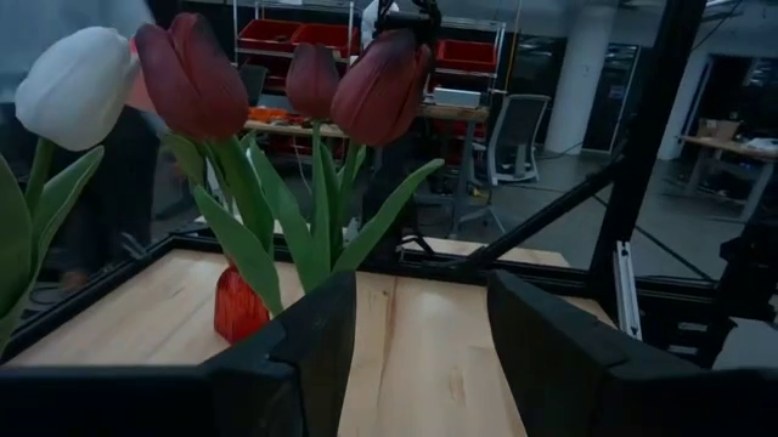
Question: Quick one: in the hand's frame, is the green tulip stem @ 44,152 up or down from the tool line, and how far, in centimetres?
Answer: Up: 3.0 centimetres.

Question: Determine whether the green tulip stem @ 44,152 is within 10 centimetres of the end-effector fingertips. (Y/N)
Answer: N.

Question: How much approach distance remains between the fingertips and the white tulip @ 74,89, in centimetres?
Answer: 4.8 centimetres.

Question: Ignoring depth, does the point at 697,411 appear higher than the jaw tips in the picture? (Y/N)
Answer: N.

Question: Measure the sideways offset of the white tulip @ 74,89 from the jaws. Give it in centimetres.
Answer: Left: 12.2 centimetres.

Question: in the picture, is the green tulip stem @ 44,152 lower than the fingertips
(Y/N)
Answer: N.

